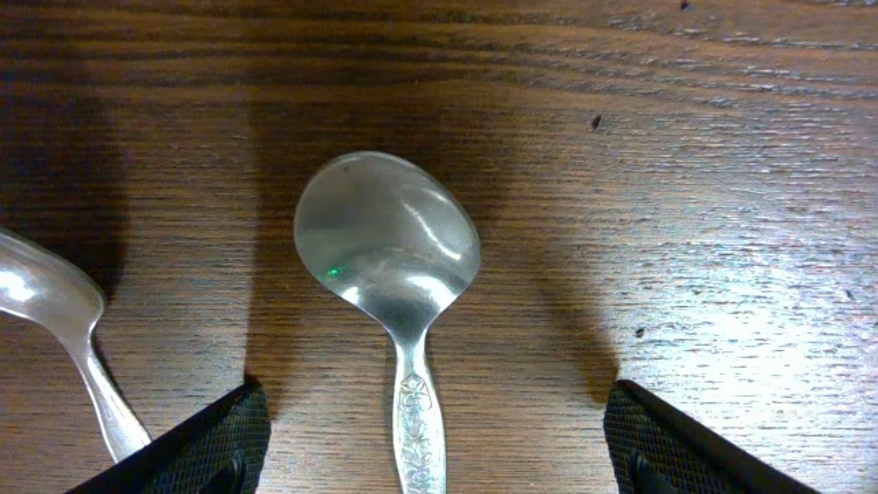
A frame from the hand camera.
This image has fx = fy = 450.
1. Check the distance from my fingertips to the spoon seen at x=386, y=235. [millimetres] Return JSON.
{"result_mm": 44}
